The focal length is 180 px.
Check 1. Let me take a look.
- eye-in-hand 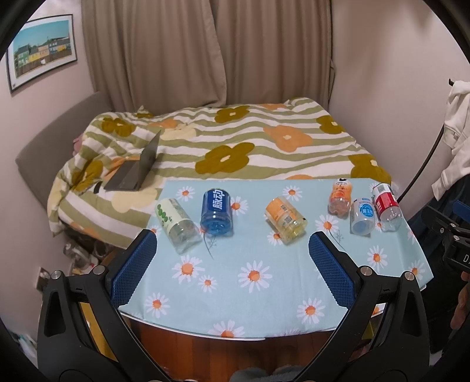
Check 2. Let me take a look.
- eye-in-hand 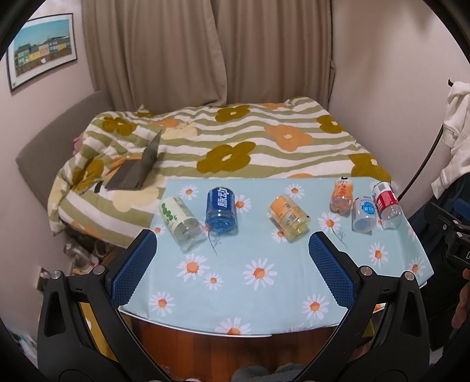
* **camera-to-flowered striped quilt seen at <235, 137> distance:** 101.7 centimeters
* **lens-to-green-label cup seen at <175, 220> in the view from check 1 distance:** 34.7 centimeters
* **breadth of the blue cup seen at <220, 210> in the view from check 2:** 6.3 centimeters
